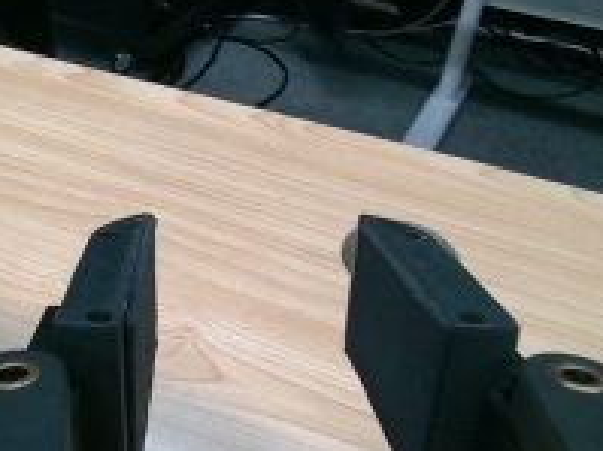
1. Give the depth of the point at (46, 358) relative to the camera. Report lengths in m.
0.069 metres, roughly.
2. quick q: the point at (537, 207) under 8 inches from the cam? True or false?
false
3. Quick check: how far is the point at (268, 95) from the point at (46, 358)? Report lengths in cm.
Estimated: 158.3 centimetres.
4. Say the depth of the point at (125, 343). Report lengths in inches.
Maybe 3.0 inches.
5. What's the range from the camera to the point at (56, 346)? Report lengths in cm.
I'd say 7.2 centimetres.
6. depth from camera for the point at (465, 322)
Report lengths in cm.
7.9 centimetres from the camera.
